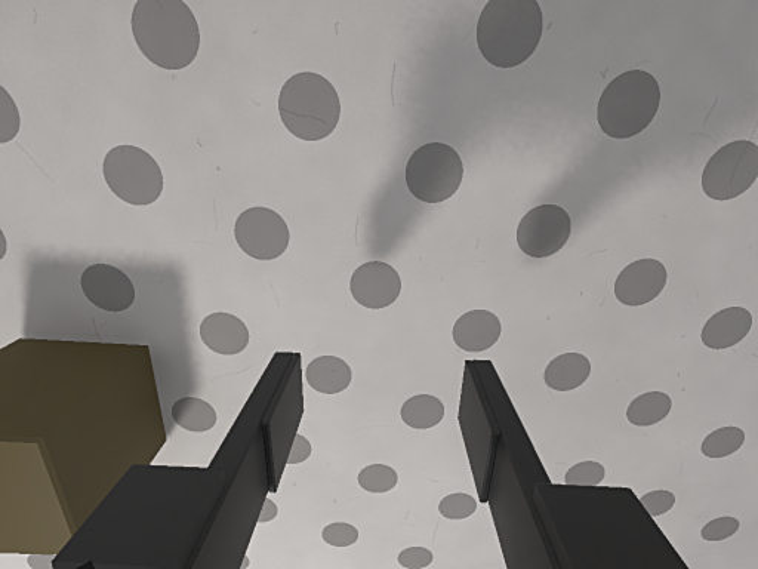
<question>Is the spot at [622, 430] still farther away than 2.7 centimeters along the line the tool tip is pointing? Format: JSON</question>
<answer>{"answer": true}</answer>
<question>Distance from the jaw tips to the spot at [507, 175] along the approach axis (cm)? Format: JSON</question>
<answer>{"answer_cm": 5.0}</answer>
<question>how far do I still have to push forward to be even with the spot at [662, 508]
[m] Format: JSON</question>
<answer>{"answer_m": 0.059}</answer>
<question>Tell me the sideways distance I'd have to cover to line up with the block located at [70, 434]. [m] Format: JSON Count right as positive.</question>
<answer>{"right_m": -0.105}</answer>
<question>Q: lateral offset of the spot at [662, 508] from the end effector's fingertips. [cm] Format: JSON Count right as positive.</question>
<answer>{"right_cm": 16.1}</answer>
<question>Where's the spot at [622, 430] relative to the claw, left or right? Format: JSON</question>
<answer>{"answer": "right"}</answer>
